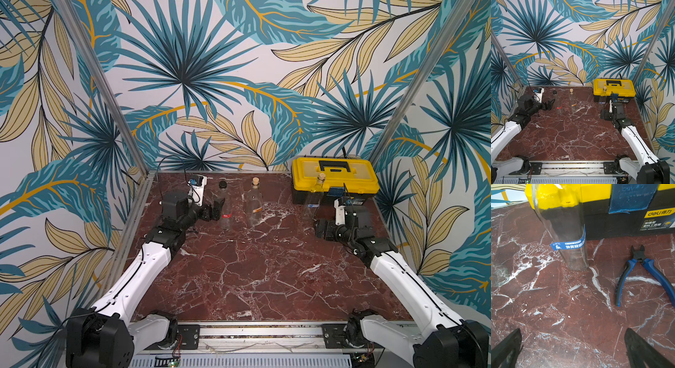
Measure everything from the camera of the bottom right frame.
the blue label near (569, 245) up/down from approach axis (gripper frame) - 51 millimeters up.
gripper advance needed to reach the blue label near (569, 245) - 112 millimeters.
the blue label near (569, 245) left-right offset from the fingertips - 6 millimeters to the left.
